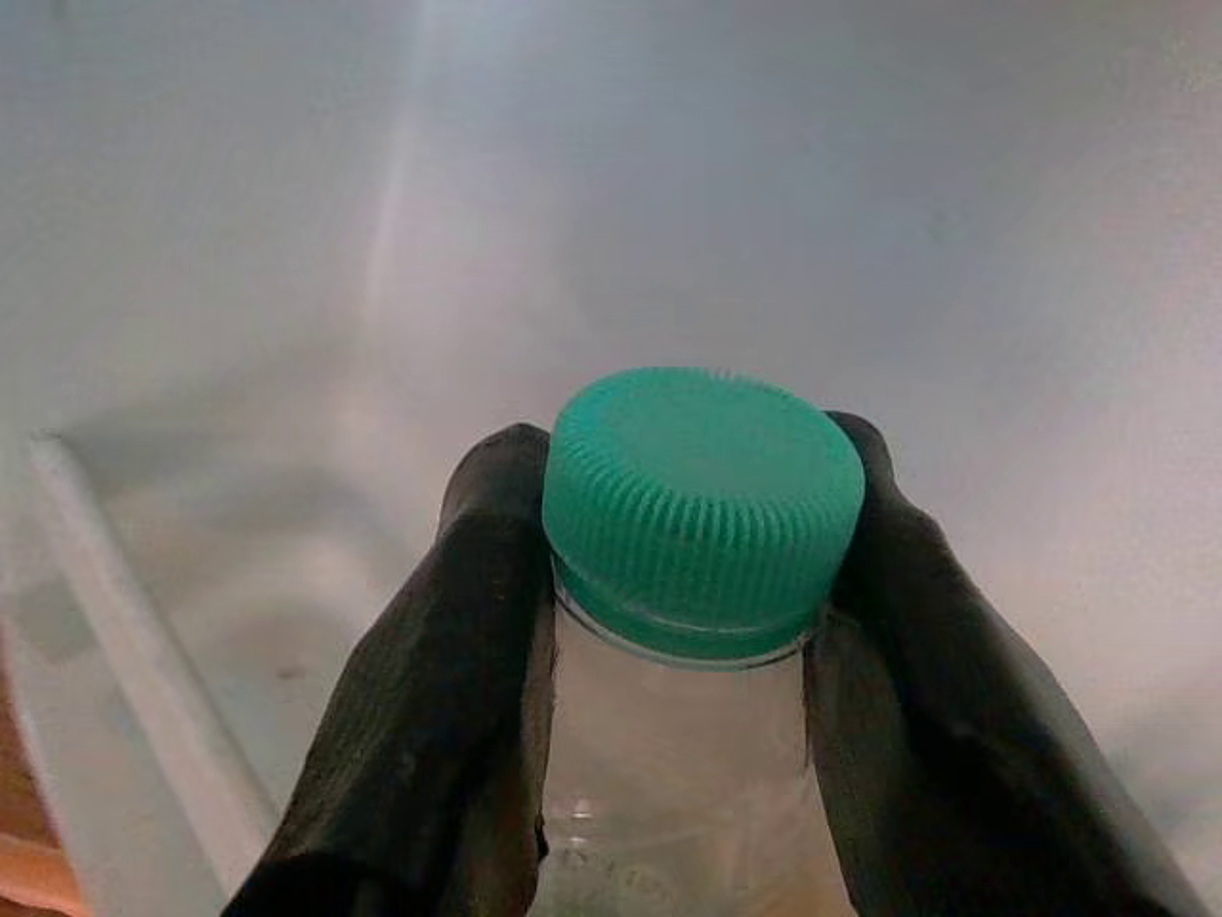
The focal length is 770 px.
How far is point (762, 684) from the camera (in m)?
0.076
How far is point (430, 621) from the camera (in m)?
0.063
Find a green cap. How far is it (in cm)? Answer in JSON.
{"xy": [701, 491], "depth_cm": 6.8}
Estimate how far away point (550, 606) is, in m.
0.072
